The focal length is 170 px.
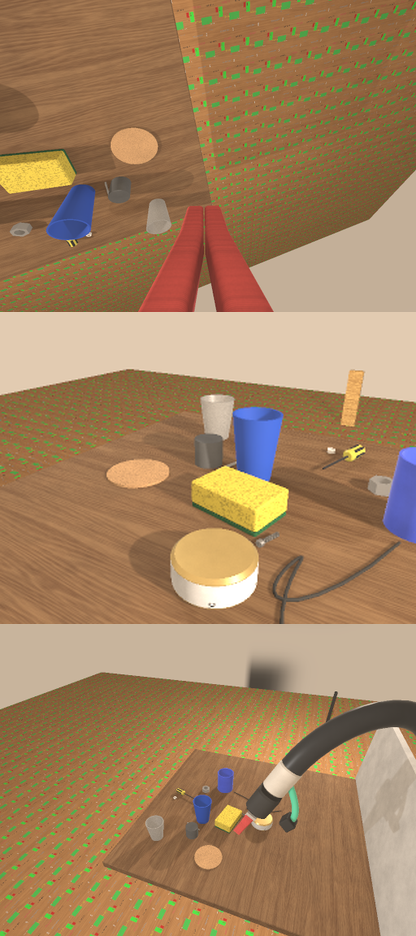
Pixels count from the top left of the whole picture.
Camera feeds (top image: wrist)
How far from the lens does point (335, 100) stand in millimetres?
1630

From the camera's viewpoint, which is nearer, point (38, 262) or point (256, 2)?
point (38, 262)

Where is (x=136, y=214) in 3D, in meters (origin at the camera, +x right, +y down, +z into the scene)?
(-0.225, 0.183, 0.531)

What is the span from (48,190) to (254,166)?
5.645ft

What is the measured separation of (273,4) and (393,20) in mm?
1078

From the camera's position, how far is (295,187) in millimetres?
2403

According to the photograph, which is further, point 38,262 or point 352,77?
point 352,77

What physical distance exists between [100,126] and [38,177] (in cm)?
15.5

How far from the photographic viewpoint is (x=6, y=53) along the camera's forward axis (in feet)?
0.785

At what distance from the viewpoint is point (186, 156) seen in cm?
45.0

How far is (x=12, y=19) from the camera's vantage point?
0.223m

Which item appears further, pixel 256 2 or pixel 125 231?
pixel 256 2

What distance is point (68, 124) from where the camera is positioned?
32.0 centimetres

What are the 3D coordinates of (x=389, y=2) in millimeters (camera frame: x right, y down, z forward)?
(1290, -1088, 1210)

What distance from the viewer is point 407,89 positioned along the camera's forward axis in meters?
1.832

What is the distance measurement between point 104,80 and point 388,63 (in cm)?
231.0

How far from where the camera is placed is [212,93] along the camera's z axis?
1.229m
